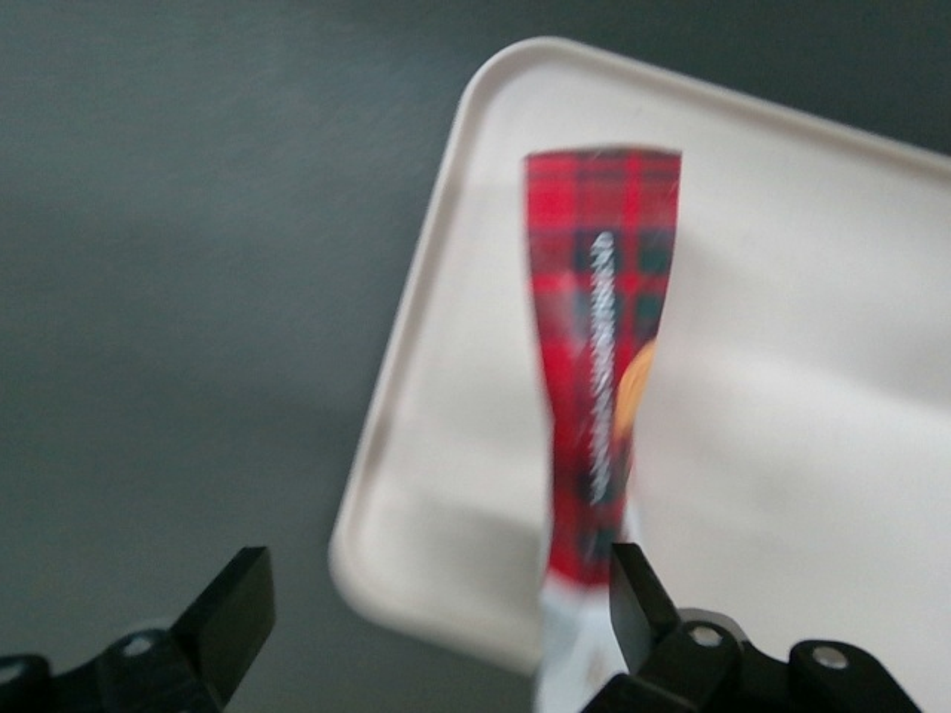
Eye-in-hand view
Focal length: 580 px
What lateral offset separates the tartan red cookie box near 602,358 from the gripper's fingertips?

45 millimeters right

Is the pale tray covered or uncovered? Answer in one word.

Uncovered

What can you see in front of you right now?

I see a red tartan snack package with a white lower end over a pale, round-cornered tray on a dark grey surface, with my two black gripper fingers at the bottom.

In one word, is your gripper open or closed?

Open

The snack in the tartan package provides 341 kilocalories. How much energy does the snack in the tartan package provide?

341 kilocalories

